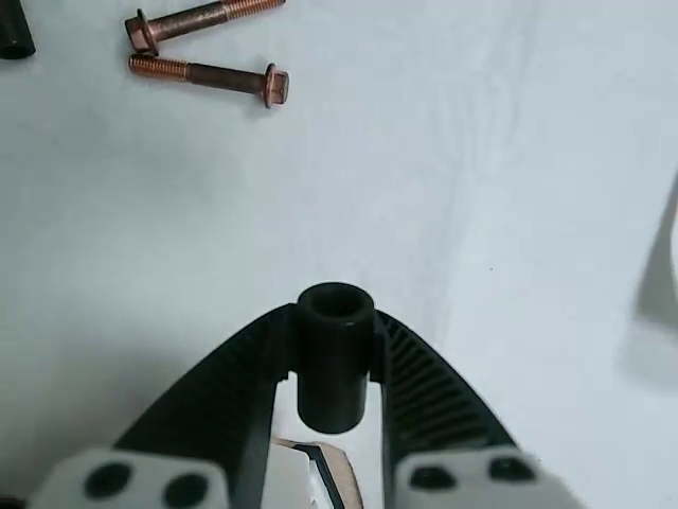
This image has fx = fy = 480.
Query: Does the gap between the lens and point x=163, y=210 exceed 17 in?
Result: No.
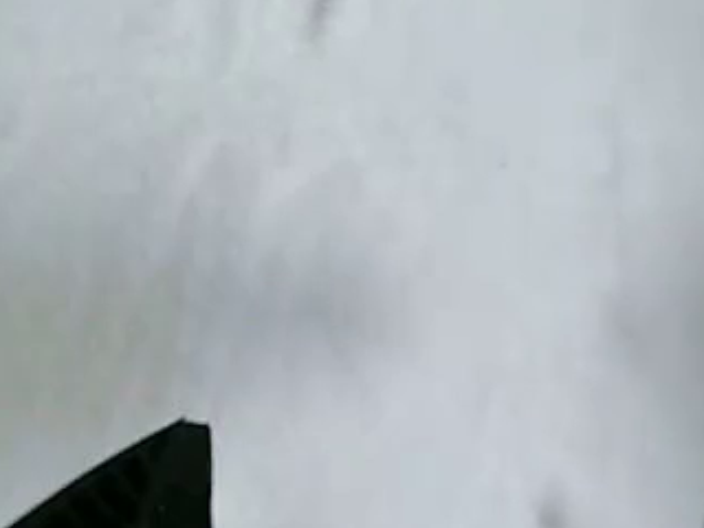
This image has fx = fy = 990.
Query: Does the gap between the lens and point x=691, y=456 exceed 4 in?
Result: Yes.
